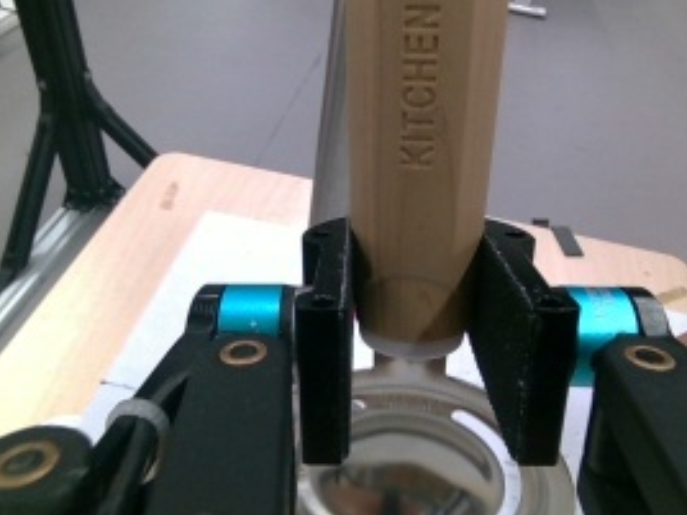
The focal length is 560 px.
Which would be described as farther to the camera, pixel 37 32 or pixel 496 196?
pixel 496 196

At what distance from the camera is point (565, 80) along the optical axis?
2291 mm

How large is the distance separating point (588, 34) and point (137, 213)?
2802mm

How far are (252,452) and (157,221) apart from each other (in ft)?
1.71

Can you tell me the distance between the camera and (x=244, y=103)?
186.0cm

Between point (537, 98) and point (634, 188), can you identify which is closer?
point (634, 188)

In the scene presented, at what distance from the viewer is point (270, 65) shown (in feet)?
6.77

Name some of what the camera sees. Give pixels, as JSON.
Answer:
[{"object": "handle", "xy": [426, 124]}]

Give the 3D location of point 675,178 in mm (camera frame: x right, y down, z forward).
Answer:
(1139, -272, 1858)

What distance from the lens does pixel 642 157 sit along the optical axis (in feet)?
6.30

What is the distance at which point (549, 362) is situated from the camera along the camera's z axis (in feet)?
0.23

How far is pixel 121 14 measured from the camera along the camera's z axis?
2.23 meters

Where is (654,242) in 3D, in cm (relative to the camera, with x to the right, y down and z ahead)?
(91.4, -4.5, 159.8)

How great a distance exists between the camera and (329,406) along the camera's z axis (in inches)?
3.06

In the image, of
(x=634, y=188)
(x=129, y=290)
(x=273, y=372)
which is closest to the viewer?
(x=273, y=372)

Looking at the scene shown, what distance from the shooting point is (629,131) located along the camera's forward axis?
6.691 ft

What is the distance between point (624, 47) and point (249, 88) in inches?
74.24

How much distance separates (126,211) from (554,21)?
2.81 metres
